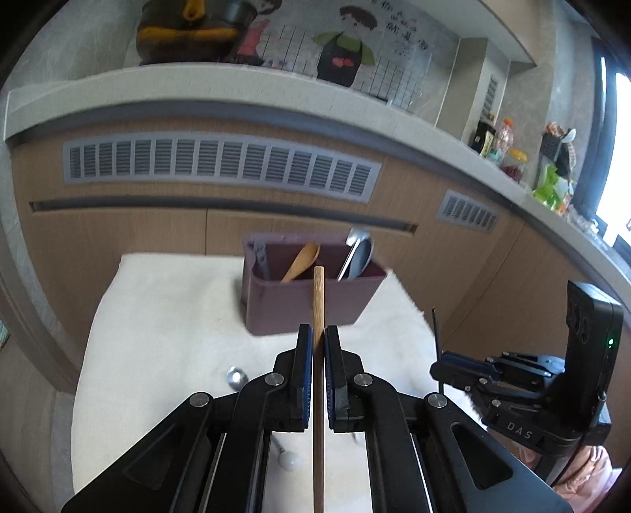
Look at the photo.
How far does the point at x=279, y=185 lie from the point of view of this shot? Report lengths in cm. 37.9 cm
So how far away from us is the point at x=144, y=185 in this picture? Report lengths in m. 0.305 m
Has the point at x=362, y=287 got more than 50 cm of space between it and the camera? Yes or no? no
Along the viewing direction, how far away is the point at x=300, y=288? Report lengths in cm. 27.1 cm
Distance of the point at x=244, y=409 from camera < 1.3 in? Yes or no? no
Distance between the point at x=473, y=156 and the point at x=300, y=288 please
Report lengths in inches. 18.1 in
